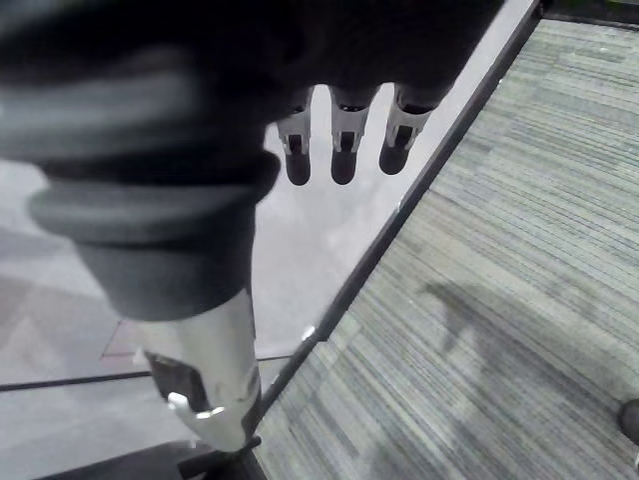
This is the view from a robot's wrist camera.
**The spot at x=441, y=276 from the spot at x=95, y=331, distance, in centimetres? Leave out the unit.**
60.2

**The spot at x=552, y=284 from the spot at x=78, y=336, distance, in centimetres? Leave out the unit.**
70.5

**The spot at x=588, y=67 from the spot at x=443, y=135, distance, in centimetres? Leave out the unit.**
28.6

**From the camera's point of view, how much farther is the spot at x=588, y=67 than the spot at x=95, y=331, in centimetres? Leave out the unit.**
21.2

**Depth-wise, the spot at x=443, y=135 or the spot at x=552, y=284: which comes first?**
spot at x=552, y=284

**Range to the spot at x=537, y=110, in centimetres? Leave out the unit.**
60.9

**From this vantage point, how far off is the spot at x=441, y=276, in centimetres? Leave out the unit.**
63.9

